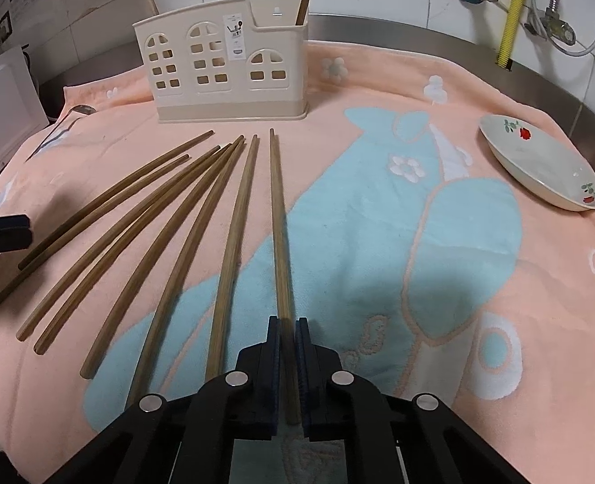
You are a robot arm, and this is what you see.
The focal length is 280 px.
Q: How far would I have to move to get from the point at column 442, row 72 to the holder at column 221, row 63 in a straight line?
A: Around 28.7 centimetres.
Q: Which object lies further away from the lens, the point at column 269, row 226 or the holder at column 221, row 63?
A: The holder at column 221, row 63.
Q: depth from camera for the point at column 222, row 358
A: Around 12.2 centimetres.
